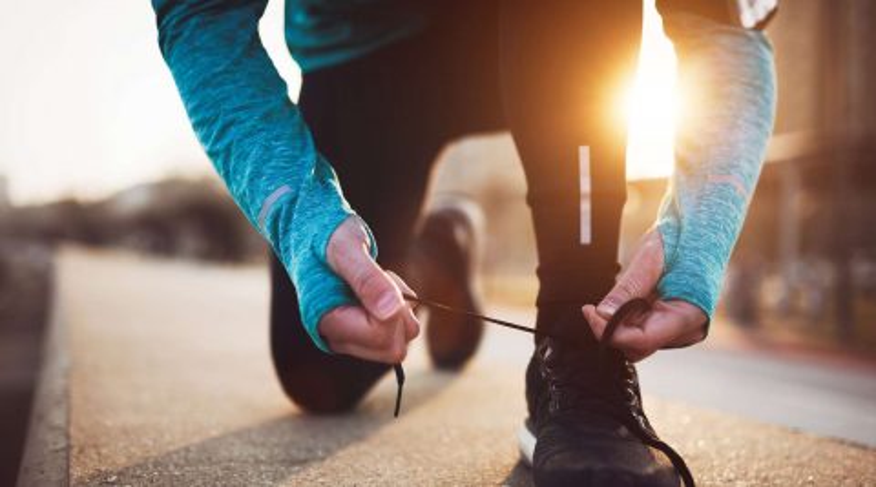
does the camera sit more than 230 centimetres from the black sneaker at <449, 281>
No
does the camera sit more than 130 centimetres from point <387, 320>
No
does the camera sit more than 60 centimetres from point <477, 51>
Yes
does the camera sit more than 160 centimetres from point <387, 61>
No
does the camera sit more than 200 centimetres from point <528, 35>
No
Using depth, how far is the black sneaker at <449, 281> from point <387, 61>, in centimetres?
35.1 centimetres
